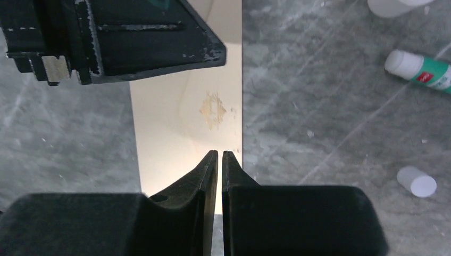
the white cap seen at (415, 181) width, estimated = 0.019m
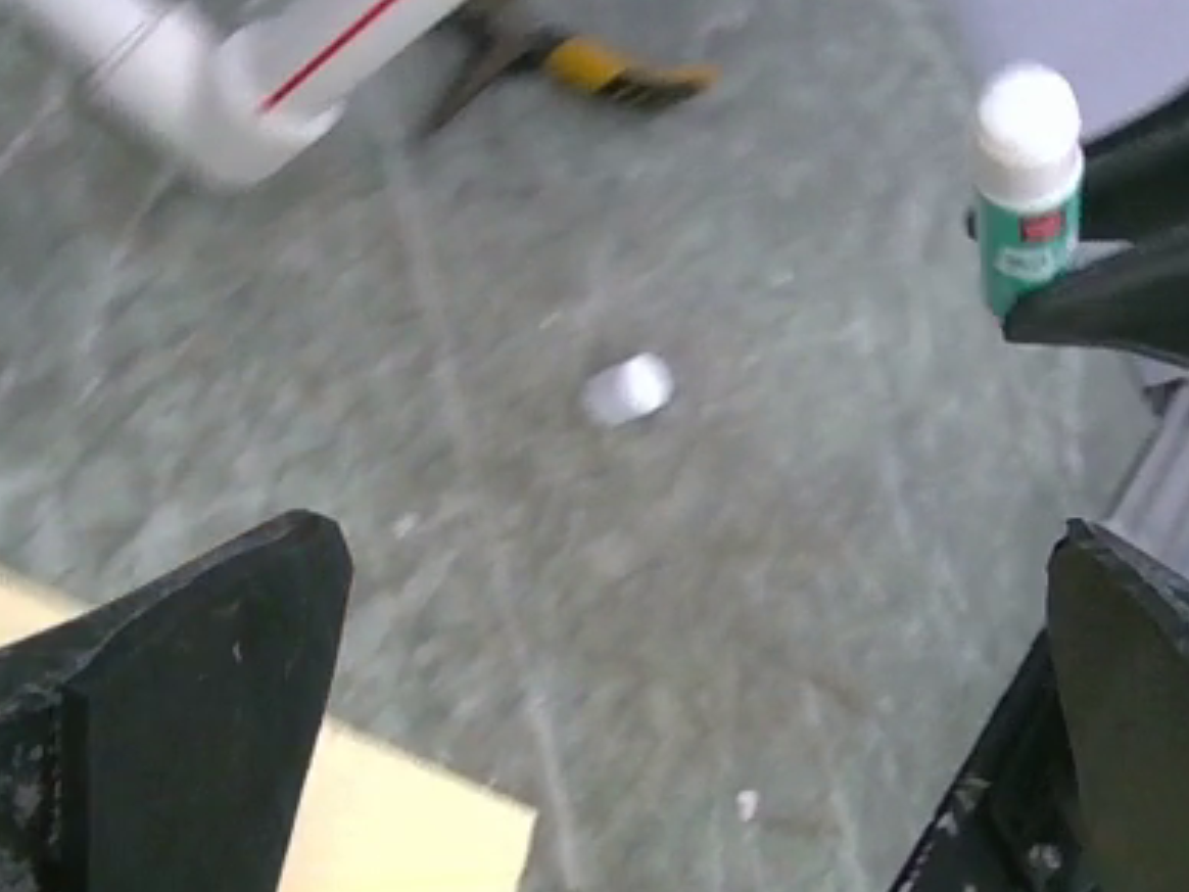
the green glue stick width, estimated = 0.017m
